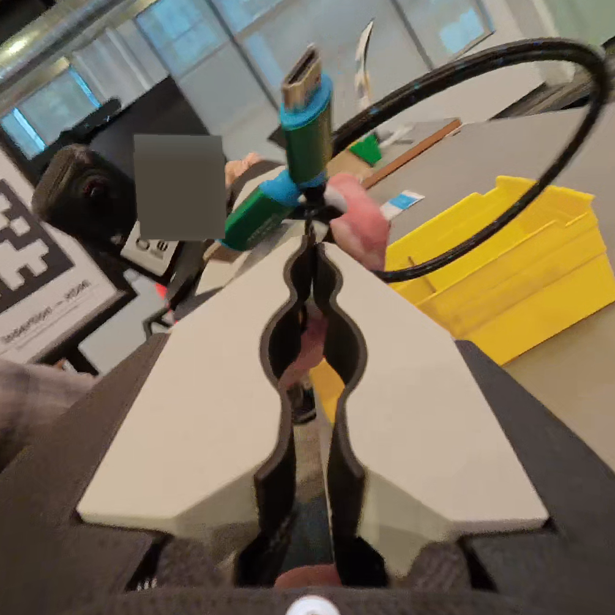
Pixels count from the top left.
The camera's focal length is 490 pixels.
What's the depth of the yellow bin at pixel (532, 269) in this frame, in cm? 41.6
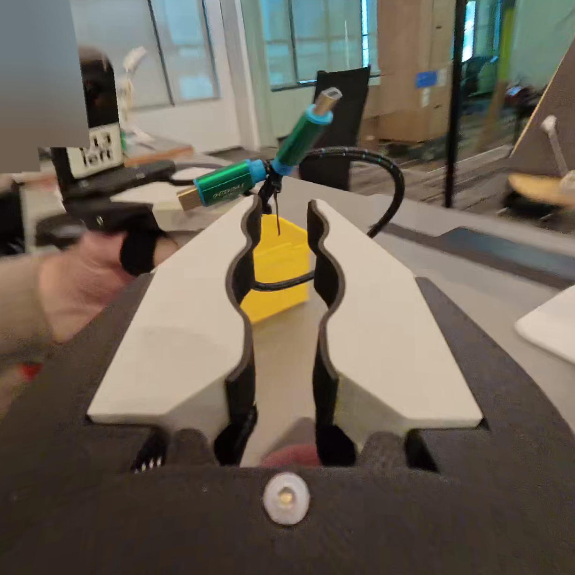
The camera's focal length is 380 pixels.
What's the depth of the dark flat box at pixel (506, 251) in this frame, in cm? 61.0
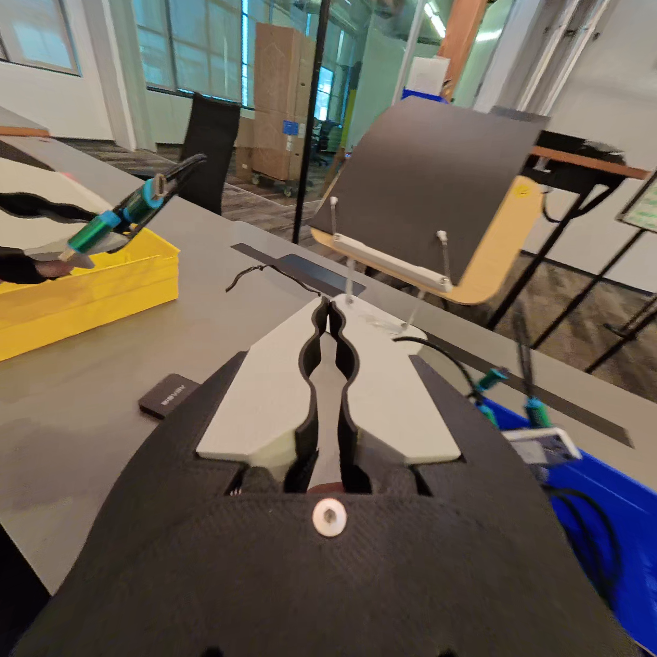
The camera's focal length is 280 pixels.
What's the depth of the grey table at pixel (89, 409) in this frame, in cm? 34.0
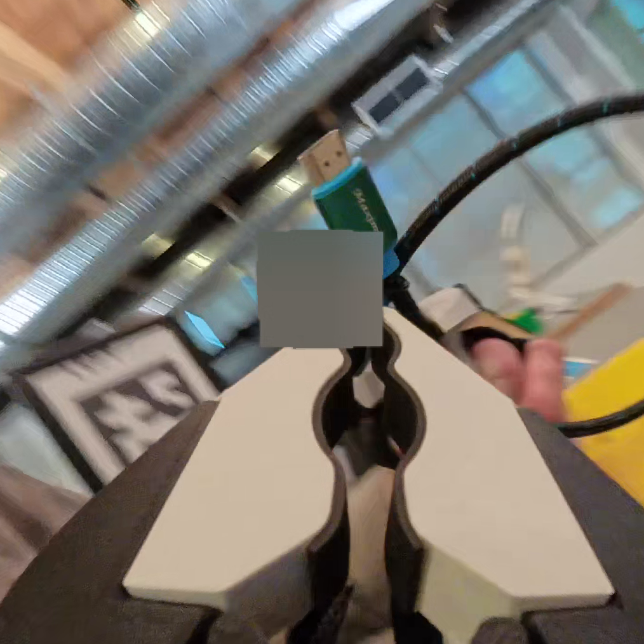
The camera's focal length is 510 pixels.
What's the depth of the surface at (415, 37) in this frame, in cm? 473.5
